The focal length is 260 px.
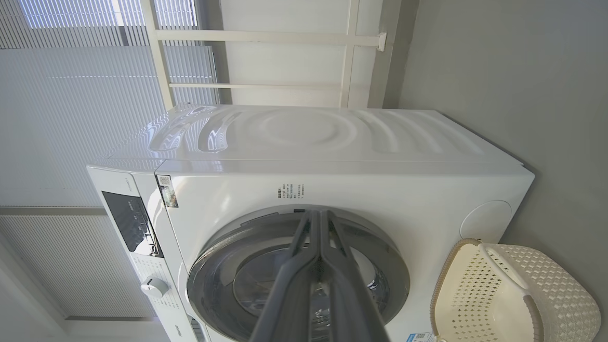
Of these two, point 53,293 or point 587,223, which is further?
point 53,293

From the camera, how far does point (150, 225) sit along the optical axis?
476 mm

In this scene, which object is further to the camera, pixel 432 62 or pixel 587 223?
pixel 432 62

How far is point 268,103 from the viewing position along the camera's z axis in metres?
1.082

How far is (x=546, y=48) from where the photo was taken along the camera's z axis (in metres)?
0.418

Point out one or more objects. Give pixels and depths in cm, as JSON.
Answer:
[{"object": "dial", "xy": [154, 287], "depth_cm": 54.7}]

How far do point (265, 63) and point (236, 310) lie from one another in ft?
2.827

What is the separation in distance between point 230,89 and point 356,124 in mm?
666

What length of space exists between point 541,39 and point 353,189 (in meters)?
0.432

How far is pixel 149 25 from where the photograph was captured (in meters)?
0.866

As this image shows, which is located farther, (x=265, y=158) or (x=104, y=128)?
(x=104, y=128)

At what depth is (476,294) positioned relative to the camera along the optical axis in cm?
54.2

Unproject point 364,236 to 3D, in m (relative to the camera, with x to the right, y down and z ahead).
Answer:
(0.103, 0.112, 0.434)

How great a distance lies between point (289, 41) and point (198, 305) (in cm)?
89.8

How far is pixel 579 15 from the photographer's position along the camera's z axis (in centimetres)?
35.7

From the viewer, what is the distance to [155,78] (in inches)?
41.19

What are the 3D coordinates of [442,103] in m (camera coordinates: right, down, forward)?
(0.403, -0.197, 0.729)

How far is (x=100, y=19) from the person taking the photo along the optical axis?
37.40 inches
